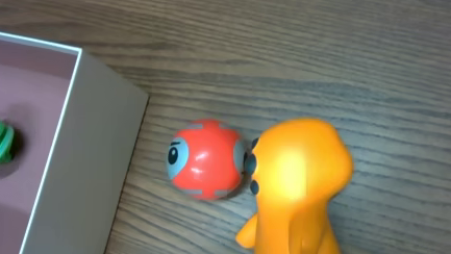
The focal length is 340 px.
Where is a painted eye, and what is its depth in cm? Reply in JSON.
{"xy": [179, 150], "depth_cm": 22.8}
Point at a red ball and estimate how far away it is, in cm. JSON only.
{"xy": [206, 149], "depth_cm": 22.6}
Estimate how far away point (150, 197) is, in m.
0.287
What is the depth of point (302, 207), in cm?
20.4
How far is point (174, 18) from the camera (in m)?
0.304
